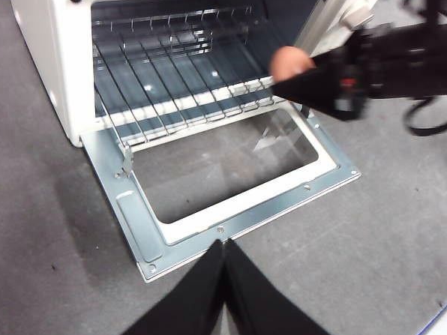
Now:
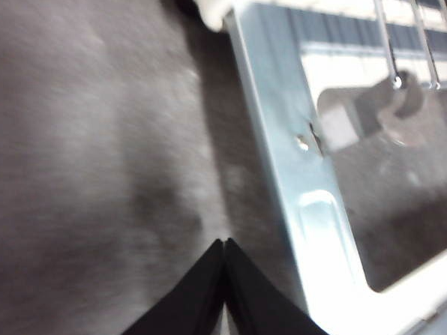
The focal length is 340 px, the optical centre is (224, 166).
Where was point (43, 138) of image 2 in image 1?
[29, 204]
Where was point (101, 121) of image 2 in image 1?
[50, 193]
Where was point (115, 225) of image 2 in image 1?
[60, 229]
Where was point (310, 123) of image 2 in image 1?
[122, 167]
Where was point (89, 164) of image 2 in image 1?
[47, 209]
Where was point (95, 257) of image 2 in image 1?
[53, 241]
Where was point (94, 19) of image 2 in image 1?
[43, 158]
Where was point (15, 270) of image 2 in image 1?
[24, 249]
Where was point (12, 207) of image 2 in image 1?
[21, 229]
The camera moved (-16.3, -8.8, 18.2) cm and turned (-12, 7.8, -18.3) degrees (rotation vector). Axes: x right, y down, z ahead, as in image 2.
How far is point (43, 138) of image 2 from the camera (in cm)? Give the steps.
In image 1: (29, 204)
Lens distortion: small
Without the rotation = (29, 204) rotated by (12, -7.8, 18.3) degrees = (-33, 55)
Shift in y = 55 − 138 = -83 px
Pixels from centre = 55 − 166 = -111 px
Depth = (focal length × move down − pixels from centre × move ahead) / shift = (340 × (-8.8) − (-111) × 18.2) / (-83) = (-2992 − (-2020.2)) / (-83) = -971.8 / (-83) = 11.7 cm
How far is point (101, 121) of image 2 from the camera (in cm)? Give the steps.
In image 1: (50, 193)
Lens distortion: small
Without the rotation = (50, 193) rotated by (12, -7.8, 18.3) degrees = (-5, 51)
Shift in x = -5 − 101 = -106 px
Pixels from centre = -5 − 224 = -229 px
Depth = (focal length × move right − pixels from centre × move ahead) / shift = (340 × (-16.3) − (-229) × 18.2) / (-106) = (-5542 − (-4167.8)) / (-106) = -1374.2 / (-106) = 13.0 cm
